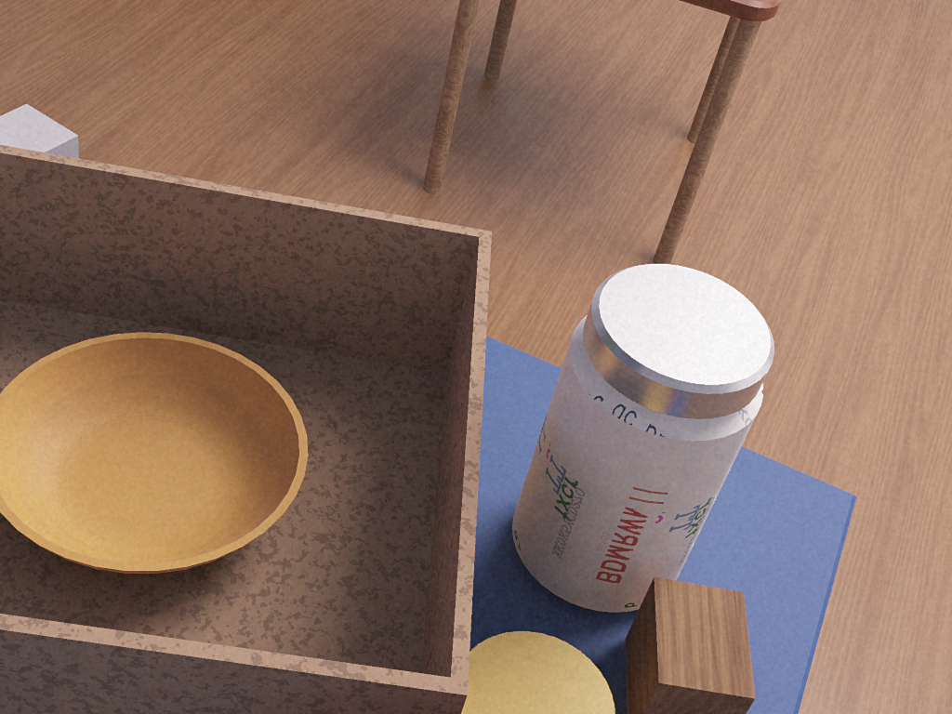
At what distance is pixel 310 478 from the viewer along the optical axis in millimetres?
481

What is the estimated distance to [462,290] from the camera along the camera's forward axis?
1.652 feet

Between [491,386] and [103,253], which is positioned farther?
[491,386]

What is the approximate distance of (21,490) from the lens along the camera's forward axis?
438 millimetres

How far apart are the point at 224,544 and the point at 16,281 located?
0.15 metres

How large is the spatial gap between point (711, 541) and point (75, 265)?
26.7 cm

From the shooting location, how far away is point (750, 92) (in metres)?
2.47

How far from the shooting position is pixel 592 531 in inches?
17.01

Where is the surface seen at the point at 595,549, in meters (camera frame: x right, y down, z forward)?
(0.040, 0.065, 0.437)

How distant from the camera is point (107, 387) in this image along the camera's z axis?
1.572ft

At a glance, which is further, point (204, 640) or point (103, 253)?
point (103, 253)

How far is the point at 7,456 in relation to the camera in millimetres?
442

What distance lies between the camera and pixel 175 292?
1.674ft

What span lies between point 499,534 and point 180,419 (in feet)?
0.41

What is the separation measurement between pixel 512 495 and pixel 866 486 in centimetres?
137.0

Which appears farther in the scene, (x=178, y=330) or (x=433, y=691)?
(x=178, y=330)

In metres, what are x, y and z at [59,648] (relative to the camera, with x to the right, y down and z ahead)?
(-0.107, 0.075, 0.336)
